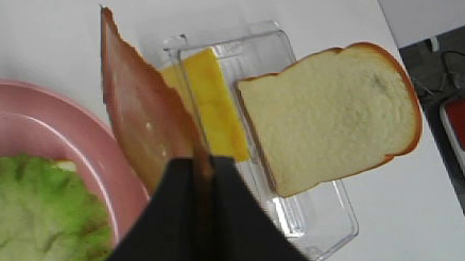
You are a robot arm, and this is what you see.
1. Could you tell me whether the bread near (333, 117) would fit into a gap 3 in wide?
No
